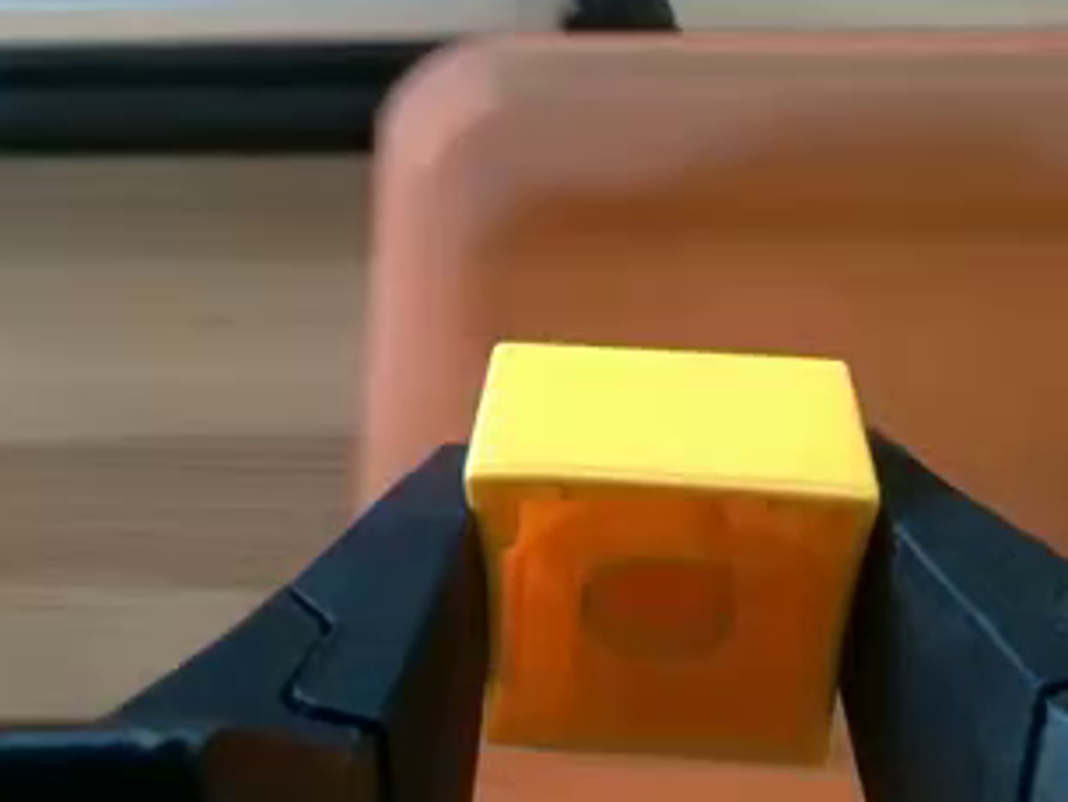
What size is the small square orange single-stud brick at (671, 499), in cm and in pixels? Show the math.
Real size ≈ 3.2 cm
Opposite edges: (658, 751), (679, 356)
Size in pixels = √((679 − 658)² + (751 − 356)²) = 396 px
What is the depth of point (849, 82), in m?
0.201
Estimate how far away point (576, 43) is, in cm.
19.6
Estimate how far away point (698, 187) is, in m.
0.243
